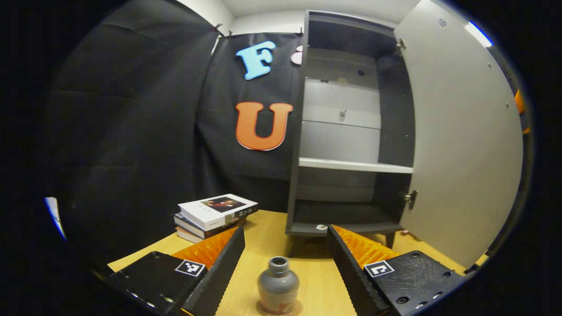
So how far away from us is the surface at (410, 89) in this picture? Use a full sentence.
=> The surface at (410, 89) is at a depth of 14.3 inches.
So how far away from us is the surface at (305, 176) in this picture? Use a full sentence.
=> The surface at (305, 176) is at a depth of 25.2 inches.
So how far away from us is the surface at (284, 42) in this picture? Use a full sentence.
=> The surface at (284, 42) is at a depth of 34.9 inches.
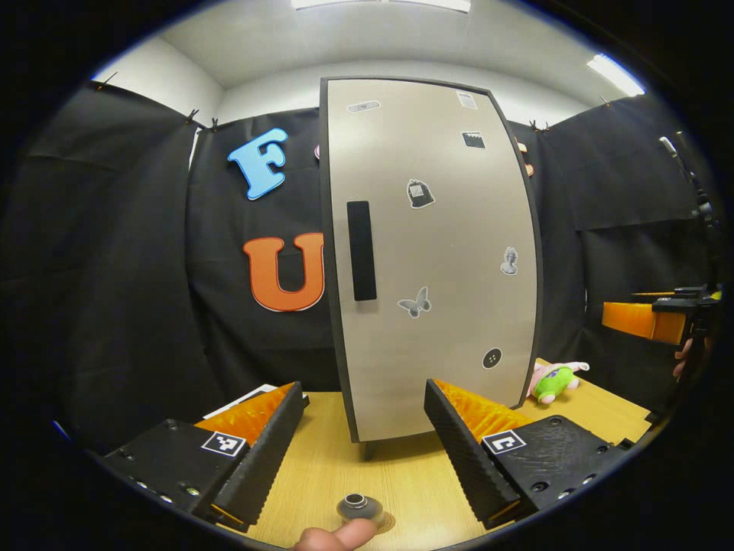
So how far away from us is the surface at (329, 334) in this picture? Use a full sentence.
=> The surface at (329, 334) is at a depth of 31.5 inches.
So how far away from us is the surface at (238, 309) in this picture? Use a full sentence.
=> The surface at (238, 309) is at a depth of 30.4 inches.
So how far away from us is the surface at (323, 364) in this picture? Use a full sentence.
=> The surface at (323, 364) is at a depth of 31.4 inches.
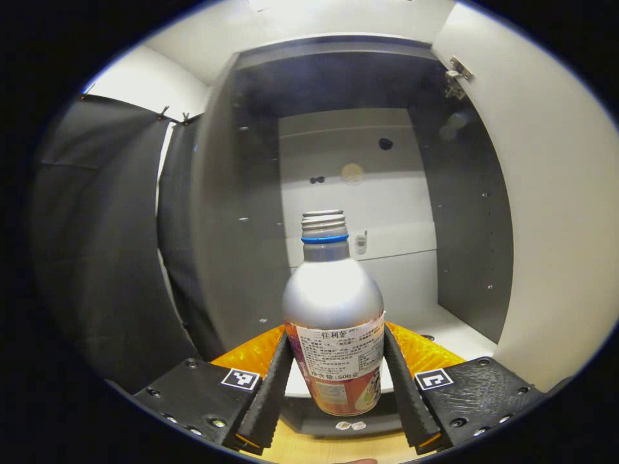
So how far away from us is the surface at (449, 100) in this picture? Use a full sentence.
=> The surface at (449, 100) is at a depth of 8.9 inches.
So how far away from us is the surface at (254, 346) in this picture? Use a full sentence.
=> The surface at (254, 346) is at a depth of 4.2 inches.
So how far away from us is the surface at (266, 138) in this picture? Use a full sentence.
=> The surface at (266, 138) is at a depth of 15.0 inches.
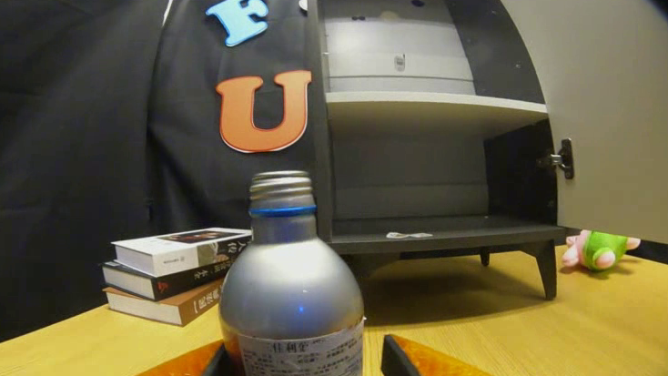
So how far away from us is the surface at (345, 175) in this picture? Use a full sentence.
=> The surface at (345, 175) is at a depth of 23.5 inches.
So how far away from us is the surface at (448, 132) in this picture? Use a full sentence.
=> The surface at (448, 132) is at a depth of 19.9 inches.
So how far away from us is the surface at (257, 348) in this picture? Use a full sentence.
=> The surface at (257, 348) is at a depth of 3.8 inches.
